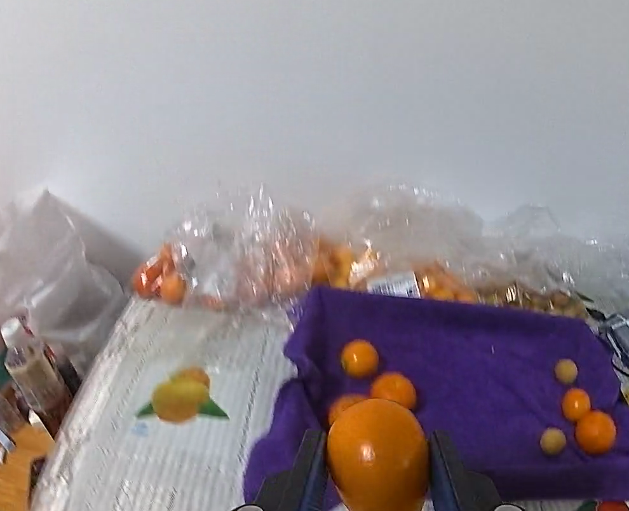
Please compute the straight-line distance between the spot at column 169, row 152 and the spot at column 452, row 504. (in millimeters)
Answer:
527 mm
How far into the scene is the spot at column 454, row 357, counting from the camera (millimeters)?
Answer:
371 mm
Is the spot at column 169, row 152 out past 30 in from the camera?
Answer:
No
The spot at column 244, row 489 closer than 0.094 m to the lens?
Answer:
No
